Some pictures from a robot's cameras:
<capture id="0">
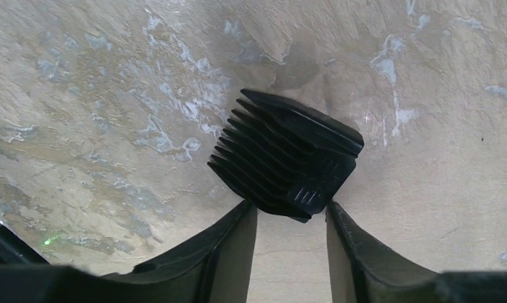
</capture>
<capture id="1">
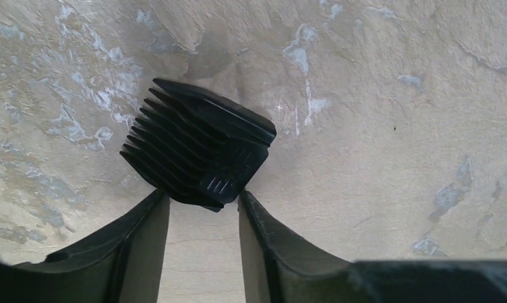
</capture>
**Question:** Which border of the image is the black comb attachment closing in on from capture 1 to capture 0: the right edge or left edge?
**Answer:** right edge

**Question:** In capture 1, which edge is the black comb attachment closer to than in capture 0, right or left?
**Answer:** left

